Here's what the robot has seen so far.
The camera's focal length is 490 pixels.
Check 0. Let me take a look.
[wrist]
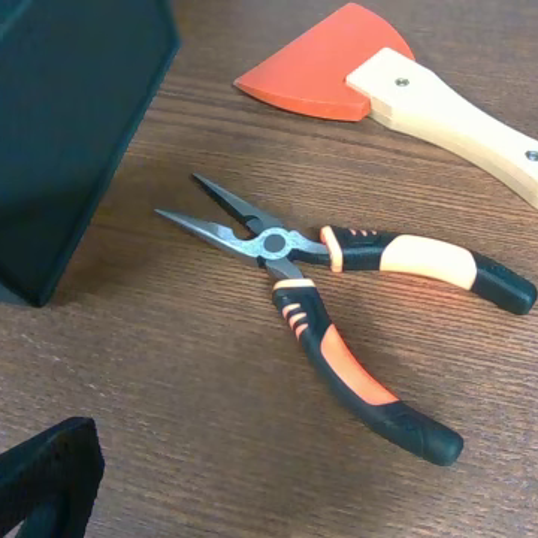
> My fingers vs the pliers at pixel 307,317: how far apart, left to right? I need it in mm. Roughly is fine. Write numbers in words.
Left ten millimetres.
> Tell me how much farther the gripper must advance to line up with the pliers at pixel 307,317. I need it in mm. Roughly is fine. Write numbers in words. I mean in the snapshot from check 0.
Eighty-eight millimetres.
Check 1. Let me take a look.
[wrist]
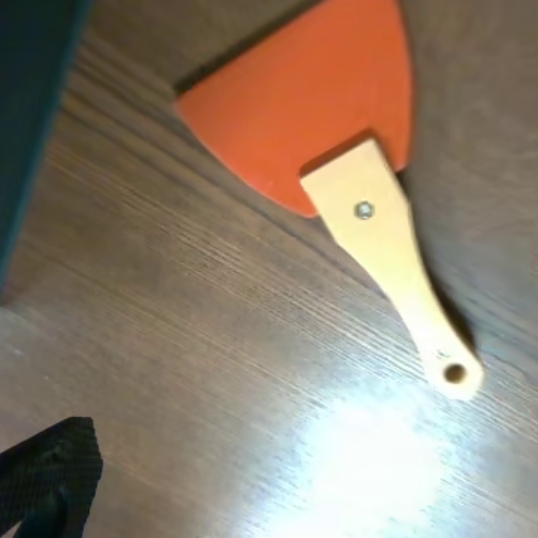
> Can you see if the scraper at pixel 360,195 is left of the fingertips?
Nope.
